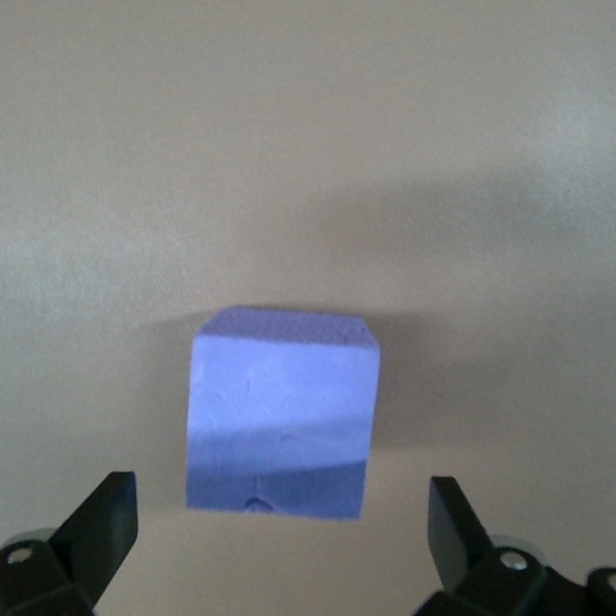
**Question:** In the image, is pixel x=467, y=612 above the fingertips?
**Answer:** no

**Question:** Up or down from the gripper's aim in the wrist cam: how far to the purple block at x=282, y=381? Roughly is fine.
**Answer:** 41 mm up

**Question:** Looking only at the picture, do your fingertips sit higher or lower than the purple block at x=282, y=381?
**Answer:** lower

